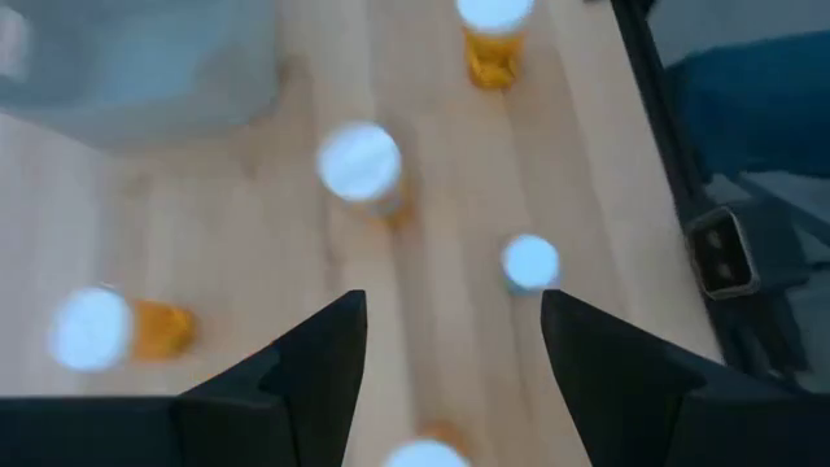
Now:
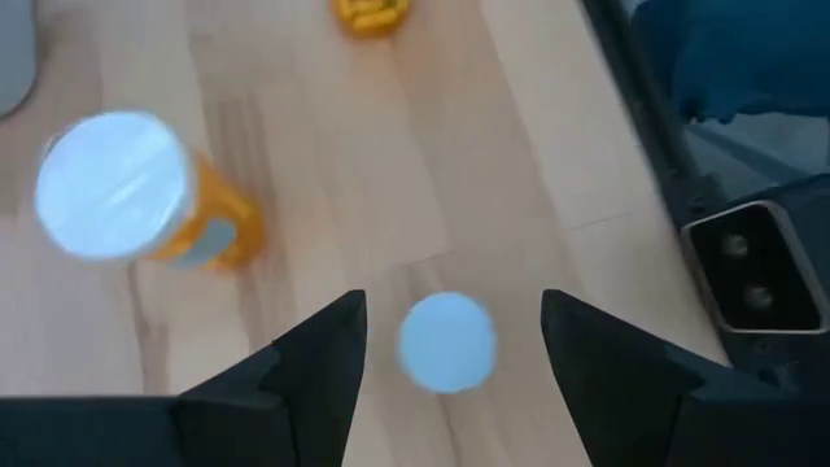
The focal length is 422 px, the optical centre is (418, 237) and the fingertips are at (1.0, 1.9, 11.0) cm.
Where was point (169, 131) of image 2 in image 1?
[391, 138]
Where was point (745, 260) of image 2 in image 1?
[719, 248]
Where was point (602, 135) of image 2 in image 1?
[639, 164]
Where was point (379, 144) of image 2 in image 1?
[490, 158]
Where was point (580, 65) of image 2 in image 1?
[630, 117]
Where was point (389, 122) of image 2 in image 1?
[498, 144]
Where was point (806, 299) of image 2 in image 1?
[745, 268]
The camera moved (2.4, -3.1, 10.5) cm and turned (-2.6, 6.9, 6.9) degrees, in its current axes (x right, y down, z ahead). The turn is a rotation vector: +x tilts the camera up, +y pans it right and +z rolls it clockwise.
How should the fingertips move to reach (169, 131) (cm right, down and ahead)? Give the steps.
Match in image 1: (391, 138)
Lens distortion: small
Corrected for the turn = (391, 138) rotated by (2.6, -6.9, -6.9) degrees = (325, 123)
Disparity in x = 325 - 169 = 156 px
Pixels from centre = 325 - 418 = -93 px
Depth = (focal length * move right - pixels from centre * move ahead) / disparity = (422 * 2.4 - (-93) * 10.5) / 156 = (1012.8 - (-976.5)) / 156 = 1989.3 / 156 = 12.8 cm
Right of the camera = (x - centre x) * depth / focal length = (169 - 418) * 12.8 / 422 = -7.6 cm
Down from the camera = (y - centre y) * depth / focal length = (131 - 237) * 12.8 / 422 = -3.2 cm
From the fingertips = (right, down, depth) - fingertips = (-7.6, -3.2, 12.8) - (1.0, 1.9, 11.0) = (-8.6, -5.1, 1.8) cm
Between the fingers? no
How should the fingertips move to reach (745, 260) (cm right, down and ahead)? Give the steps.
Match in image 1: (719, 248)
Lens distortion: small
Corrected for the turn = (719, 248) rotated by (2.6, -6.9, -6.9) degrees = (647, 198)
Disparity in x = 647 - 745 = -98 px
Pixels from centre = 647 - 418 = 229 px
Depth = (focal length * move right - pixels from centre * move ahead) / disparity = (422 * 2.4 - 229 * 10.5) / (-98) = (1012.8 - 2404.5) / (-98) = -1391.7 / (-98) = 14.2 cm
Right of the camera ≈ 11.2 cm
Down from the camera ≈ 0.8 cm
From the fingertips = (right, down, depth) - fingertips = (11.2, 0.8, 14.2) - (1.0, 1.9, 11.0) = (10.2, -1.1, 3.2) cm
Between the fingers? no
